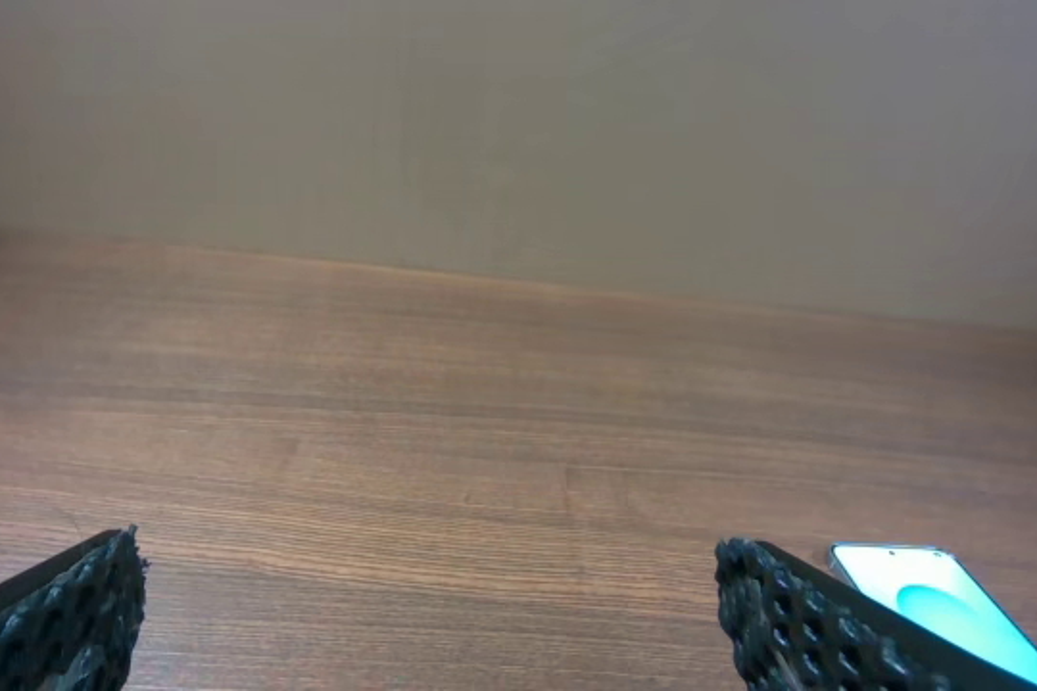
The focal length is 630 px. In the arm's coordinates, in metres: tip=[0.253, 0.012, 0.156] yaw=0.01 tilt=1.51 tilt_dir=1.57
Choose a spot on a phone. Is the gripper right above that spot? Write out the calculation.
Phone: at (915, 578)
Going straight down, the gripper lands: below the picture
Error right in the picture ≈ 0.266 m
Error up in the picture ≈ 0.153 m
Picture right, in the arm's axes = (cos(yaw), sin(yaw)) = (cos(0.01), sin(0.01)) = (1.000, 0.010)
Picture up, in the arm's axes = (-sin(yaw), cos(yaw)) = (-0.010, 1.000)
Move = error right × picture right + error up × picture up = 0.266 × (1.000, 0.010) + 0.153 × (-0.010, 1.000) = (0.264, 0.156) m
Goal = tip + move = (0.253, 0.012) + (0.264, 0.156) = (0.517, 0.168) m
Distance to move = √(0.264² + 0.156²) = 0.307 m
Lined up (within 0.02 m)? 0.307 ≥ 0.02, so no
